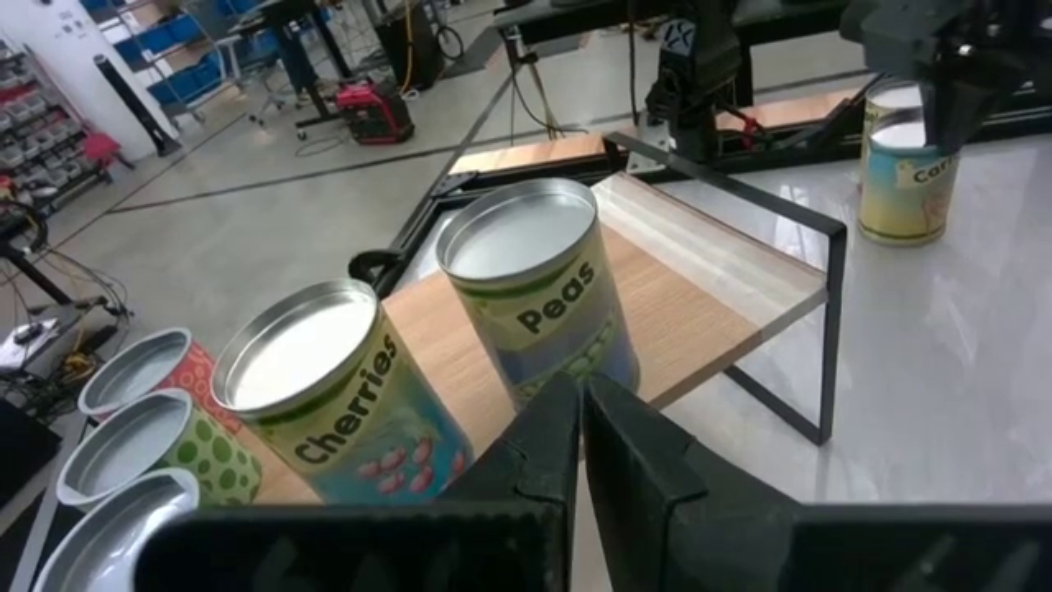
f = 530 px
Q1. how long is the pea can near (911, 173)
In cm, please. Number only.
A1. 11.2

Q2. What's the camera depth reading for the pea can near (911, 173) in cm? Number only.
A2. 42.4

Q3. Estimate depth: the green-dotted can near (161, 434). In cm, please. Number only.
A3. 25.8

Q4. Not the pixel distance, the real one: how far is the pea can near (911, 173) from the green-dotted can near (161, 434) in cm? Number only.
A4. 54.1

